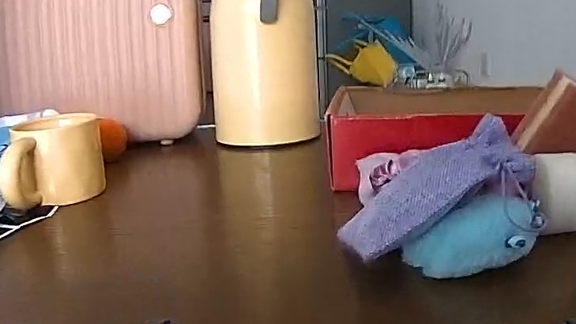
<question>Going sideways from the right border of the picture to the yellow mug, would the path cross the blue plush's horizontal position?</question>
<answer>yes</answer>
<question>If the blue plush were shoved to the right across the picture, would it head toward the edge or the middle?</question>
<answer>the edge</answer>
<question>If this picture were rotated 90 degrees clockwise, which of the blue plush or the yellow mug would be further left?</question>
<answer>the blue plush</answer>
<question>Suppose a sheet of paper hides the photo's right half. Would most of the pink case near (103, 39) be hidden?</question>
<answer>no</answer>
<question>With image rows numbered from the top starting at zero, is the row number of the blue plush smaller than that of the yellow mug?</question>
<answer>no</answer>
